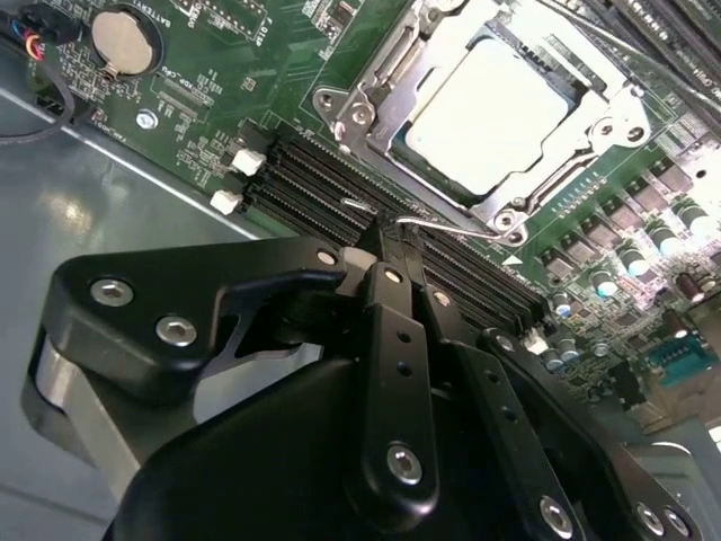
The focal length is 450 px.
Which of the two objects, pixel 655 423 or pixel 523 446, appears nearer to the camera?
pixel 523 446

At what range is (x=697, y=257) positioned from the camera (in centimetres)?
18.4

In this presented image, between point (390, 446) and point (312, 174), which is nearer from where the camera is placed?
point (390, 446)

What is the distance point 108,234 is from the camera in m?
0.18

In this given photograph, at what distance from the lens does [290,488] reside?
5.9 cm

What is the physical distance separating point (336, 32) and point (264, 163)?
5.1 centimetres

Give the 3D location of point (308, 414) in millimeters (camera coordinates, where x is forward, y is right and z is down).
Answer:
(72, -8, 23)

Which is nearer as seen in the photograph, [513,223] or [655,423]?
[513,223]

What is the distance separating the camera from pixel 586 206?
174 mm

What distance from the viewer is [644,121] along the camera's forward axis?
15.0 cm

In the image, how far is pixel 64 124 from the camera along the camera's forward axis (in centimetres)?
15.4

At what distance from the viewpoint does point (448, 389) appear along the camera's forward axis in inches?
3.75

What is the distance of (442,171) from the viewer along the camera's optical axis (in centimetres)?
16.3

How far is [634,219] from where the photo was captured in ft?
0.55

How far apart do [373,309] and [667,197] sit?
0.14 metres

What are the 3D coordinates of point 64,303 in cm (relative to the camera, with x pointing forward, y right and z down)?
(6.6, -4.4, 0.5)

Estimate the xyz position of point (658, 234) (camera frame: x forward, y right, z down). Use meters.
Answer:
(0.175, 0.119, -0.013)

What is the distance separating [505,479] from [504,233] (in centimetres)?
12.6

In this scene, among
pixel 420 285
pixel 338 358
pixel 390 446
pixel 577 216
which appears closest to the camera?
pixel 390 446

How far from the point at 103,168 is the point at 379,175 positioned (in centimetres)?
10.5

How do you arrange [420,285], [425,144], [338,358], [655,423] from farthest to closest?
[655,423]
[425,144]
[420,285]
[338,358]

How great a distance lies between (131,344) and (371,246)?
89 mm
